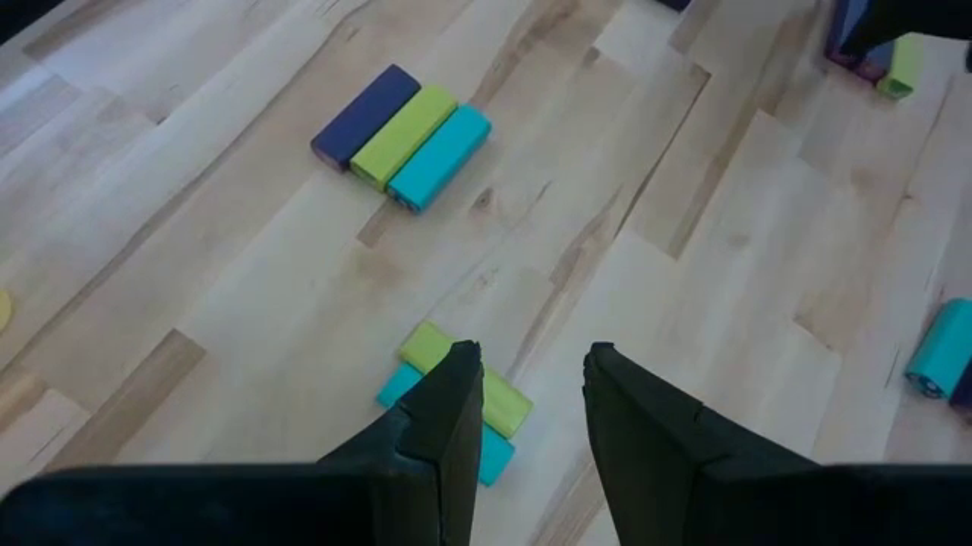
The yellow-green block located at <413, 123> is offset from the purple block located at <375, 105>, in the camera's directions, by 23 mm right, 11 mm down and 0 mm forward.
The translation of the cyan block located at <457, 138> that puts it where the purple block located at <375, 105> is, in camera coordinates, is 50 mm left, 20 mm up and 3 mm back.
